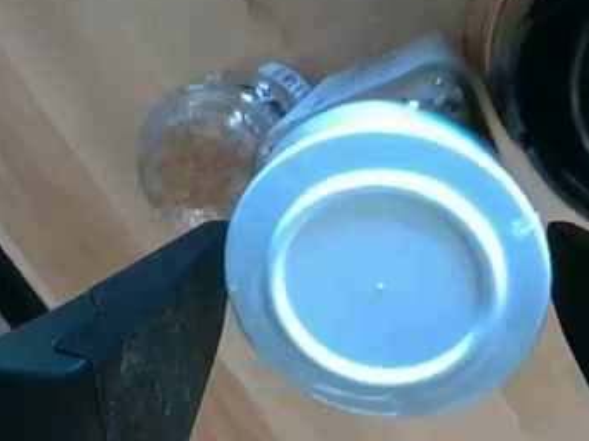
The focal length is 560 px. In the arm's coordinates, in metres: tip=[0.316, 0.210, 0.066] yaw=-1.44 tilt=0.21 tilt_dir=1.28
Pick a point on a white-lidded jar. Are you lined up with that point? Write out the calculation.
White-lidded jar: pixel (378, 274)
Spot straight below the gripper: (387, 244)
Offset right in the image ≈ 0.001 m
Offset up in the image ≈ 0.007 m (as if seen from straight overhead; perspective puts the point's pixel below the landing spot)
Image right, in the arm's axes = (cos(yaw), sin(yaw)) = (cos(-1.44), sin(-1.44)) = (0.130, -0.991)
Image up, in the arm's axes = (-sin(yaw), cos(yaw)) = (0.991, 0.130)
Move = offset right × image right + offset up × image up = 0.001 × (0.130, -0.991) + 0.007 × (0.991, 0.130) = (0.007, 0.000) m
New position = tip + move = (0.316, 0.210) + (0.007, 0.000) = (0.323, 0.210) m
Distance to move = √(0.007² + 0.000²) = 0.007 m
Lined up (within 0.02 m)? 0.007 < 0.02, so yes
